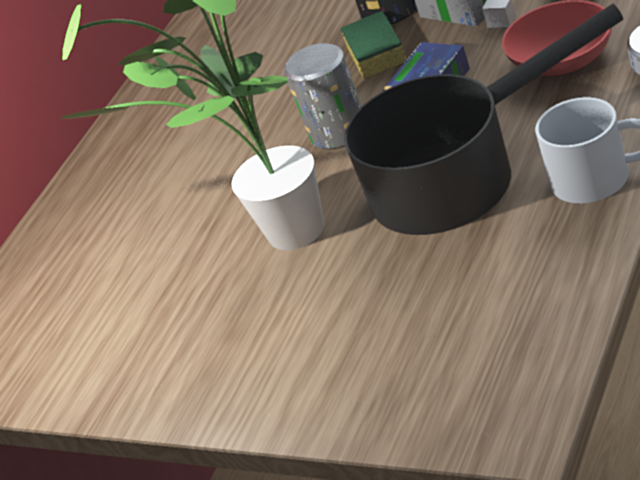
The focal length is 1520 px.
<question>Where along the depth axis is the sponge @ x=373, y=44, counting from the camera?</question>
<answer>6.4 feet</answer>
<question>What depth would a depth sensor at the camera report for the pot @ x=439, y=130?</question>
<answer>5.8 feet</answer>
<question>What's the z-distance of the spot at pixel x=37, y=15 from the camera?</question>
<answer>6.4 feet</answer>
